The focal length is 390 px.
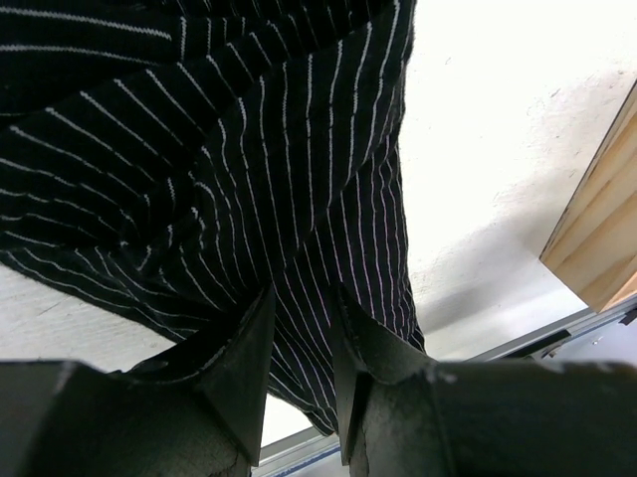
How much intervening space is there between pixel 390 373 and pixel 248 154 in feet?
0.219

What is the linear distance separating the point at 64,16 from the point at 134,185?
0.038 m

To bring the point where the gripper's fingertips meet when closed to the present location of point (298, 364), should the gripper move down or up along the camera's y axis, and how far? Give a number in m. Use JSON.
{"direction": "down", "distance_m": 0.039}

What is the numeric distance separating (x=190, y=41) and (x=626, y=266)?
0.792ft

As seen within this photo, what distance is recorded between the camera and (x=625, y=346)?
642mm

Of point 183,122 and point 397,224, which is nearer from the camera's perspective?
point 183,122

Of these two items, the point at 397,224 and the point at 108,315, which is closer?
the point at 108,315

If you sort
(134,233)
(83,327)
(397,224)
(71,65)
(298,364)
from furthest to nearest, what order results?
(298,364) → (397,224) → (83,327) → (134,233) → (71,65)

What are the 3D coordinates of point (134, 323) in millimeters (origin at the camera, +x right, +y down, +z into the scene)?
(-64, 29, 138)

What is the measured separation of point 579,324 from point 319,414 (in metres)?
0.441

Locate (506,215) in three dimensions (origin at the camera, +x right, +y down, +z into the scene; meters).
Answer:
(0.100, -0.015, 0.205)

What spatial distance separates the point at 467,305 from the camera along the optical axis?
27.2 cm

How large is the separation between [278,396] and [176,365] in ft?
0.461

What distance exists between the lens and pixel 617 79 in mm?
165

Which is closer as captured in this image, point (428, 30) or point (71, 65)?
point (71, 65)

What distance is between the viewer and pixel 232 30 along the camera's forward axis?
0.279 ft

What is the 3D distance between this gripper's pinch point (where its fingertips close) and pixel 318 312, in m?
0.019

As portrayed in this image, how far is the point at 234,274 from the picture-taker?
0.130 m

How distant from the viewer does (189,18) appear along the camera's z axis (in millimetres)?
80

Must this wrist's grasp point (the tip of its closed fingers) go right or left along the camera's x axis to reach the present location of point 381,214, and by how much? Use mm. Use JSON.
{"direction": "right", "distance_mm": 29}

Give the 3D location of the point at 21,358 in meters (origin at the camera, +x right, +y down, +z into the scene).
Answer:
(-0.096, 0.038, 0.126)

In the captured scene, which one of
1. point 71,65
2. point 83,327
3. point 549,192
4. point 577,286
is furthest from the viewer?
point 577,286

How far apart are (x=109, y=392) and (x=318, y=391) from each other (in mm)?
173

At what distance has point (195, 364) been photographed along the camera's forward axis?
0.073m

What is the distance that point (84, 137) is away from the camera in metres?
0.086

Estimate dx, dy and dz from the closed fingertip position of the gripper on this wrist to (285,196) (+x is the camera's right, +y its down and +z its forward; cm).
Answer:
(-0.5, -3.1, -3.0)

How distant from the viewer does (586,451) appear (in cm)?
2.9
